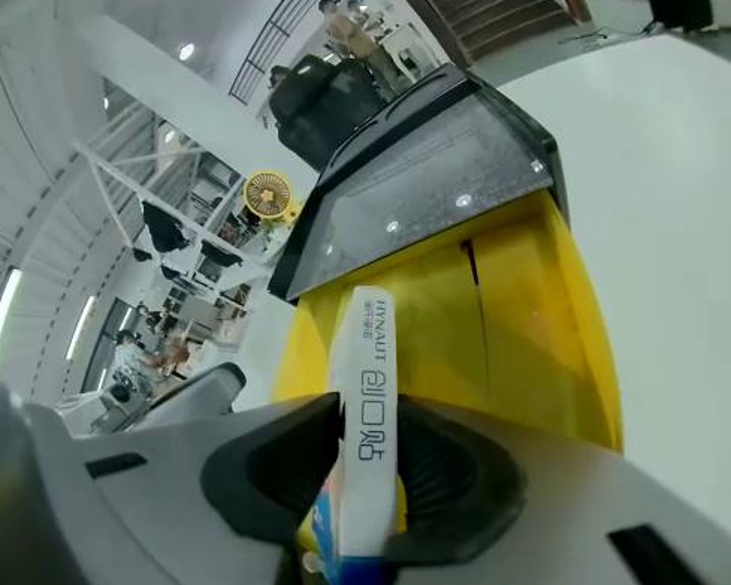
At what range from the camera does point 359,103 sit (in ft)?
2.72

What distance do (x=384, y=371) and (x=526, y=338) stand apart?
7.8cm

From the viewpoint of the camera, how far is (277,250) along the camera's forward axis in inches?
42.27

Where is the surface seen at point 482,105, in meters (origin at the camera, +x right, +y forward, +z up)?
(0.084, 0.124, 0.135)

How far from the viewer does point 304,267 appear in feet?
0.65

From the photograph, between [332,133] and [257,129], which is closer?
[332,133]

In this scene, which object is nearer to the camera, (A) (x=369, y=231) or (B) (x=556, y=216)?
(B) (x=556, y=216)

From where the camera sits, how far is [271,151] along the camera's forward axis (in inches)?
47.55

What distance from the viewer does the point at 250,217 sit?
3.25m

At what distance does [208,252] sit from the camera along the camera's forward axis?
121.6 centimetres

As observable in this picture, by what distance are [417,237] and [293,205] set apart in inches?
11.52

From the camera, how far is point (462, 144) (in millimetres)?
122

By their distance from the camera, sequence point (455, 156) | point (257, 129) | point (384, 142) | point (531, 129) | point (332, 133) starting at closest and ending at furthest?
1. point (531, 129)
2. point (455, 156)
3. point (384, 142)
4. point (332, 133)
5. point (257, 129)

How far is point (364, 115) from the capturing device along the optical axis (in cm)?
86.4

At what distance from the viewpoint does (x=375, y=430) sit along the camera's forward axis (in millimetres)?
86

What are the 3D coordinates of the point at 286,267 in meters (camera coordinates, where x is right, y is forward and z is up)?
(-0.072, 0.200, 0.023)

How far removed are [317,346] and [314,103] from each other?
110.9 cm

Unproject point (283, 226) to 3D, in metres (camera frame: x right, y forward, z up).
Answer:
(-0.389, 1.013, 0.310)

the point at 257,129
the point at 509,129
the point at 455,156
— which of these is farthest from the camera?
the point at 257,129

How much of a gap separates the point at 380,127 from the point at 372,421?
0.862 feet

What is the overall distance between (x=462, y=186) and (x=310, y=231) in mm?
161

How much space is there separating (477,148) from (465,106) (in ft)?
0.23

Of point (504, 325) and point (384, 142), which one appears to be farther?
point (384, 142)
